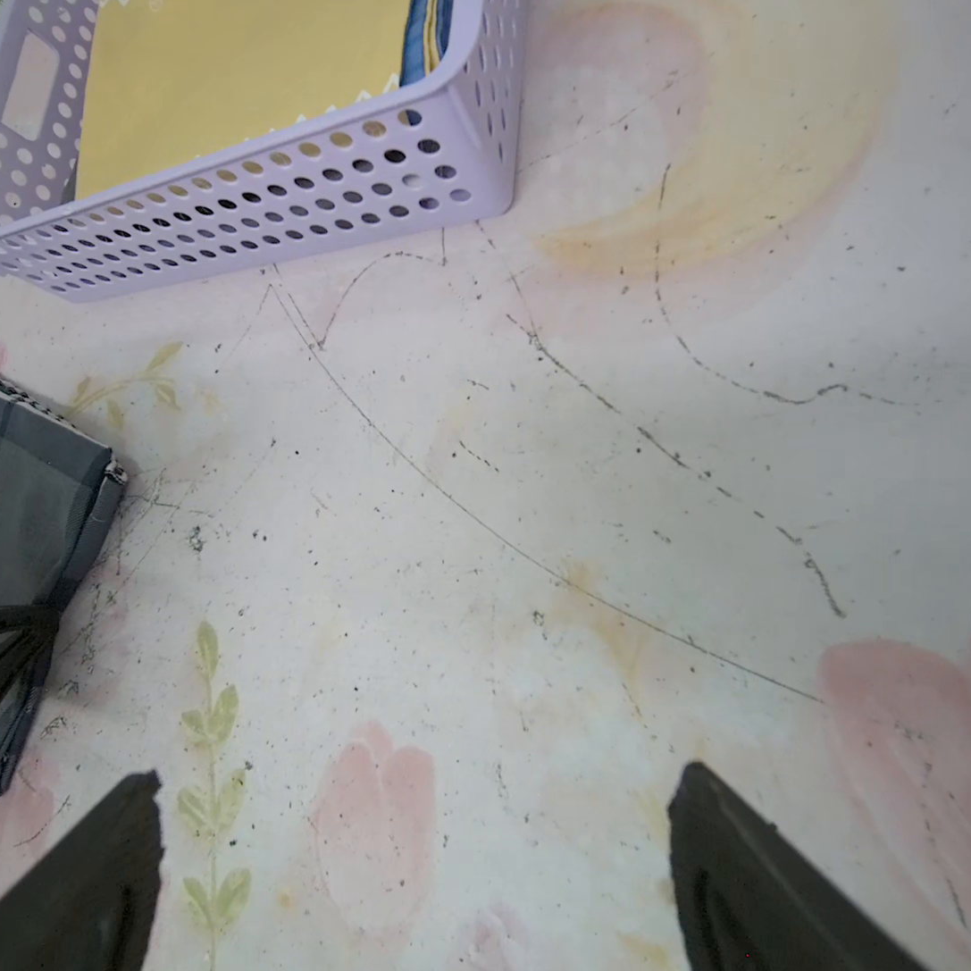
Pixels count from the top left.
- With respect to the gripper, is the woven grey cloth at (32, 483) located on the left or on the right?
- I'd say left.
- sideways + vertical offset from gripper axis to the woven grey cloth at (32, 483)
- Move the gripper 0.23 m left and 0.09 m down.
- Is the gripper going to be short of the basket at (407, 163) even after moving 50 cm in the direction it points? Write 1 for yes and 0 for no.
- 0
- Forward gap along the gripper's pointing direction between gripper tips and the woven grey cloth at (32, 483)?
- 0.26 m.
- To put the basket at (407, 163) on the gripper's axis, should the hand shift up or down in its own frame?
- In the gripper's own frame, pointing straight at the basket at (407, 163) requires the gripper to move up.
